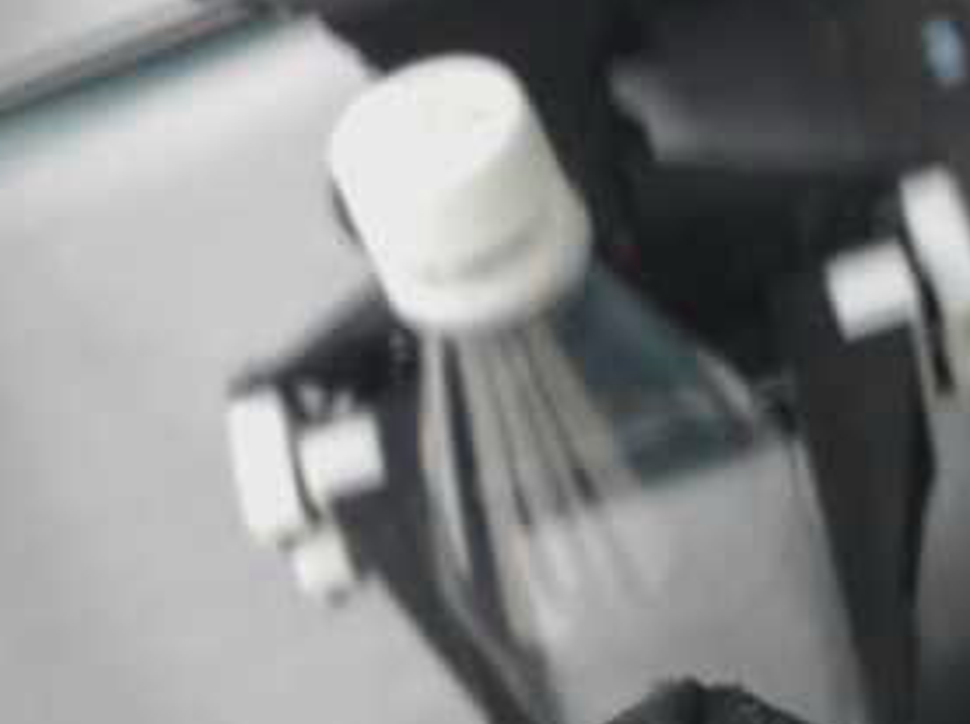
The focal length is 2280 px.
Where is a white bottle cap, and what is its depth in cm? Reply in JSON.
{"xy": [467, 215], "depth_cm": 33.1}
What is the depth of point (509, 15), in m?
0.40
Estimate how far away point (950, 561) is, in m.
0.51
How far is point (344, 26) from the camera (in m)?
0.39
